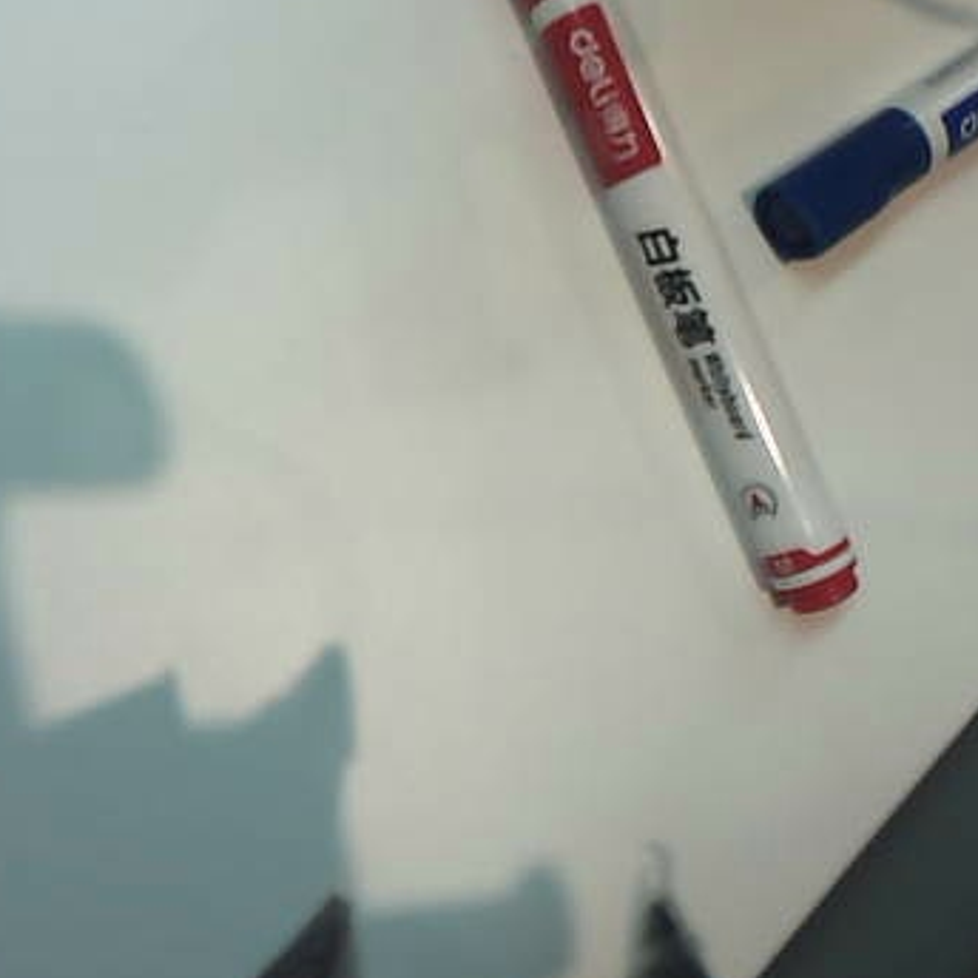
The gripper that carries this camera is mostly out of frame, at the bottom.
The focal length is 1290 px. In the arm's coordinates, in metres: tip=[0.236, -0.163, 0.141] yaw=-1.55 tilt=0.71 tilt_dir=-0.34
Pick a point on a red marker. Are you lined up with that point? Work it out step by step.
Red marker: pixel (661, 206)
Where the gripper would land if lowered vertically: (346, 776)
Error right in the picture: about 0.044 m
Error up in the picture: about 0.093 m
Picture right, in the arm's axes = (cos(yaw), sin(yaw)) = (cos(-1.55), sin(-1.55)) = (0.021, -1.000)
Picture up, in the arm's axes = (-sin(yaw), cos(yaw)) = (1.000, 0.021)
Move = error right * picture right + error up * picture up = 0.044 * (0.021, -1.000) + 0.093 * (1.000, 0.021) = (0.094, -0.042) m
New position = tip + move = (0.236, -0.163) + (0.094, -0.042) = (0.330, -0.205) m
Distance to move = sqrt(0.094^2 + (-0.042)^2) = 0.103 m
Lined up (within 0.02 m)? 0.103 >= 0.02, so no
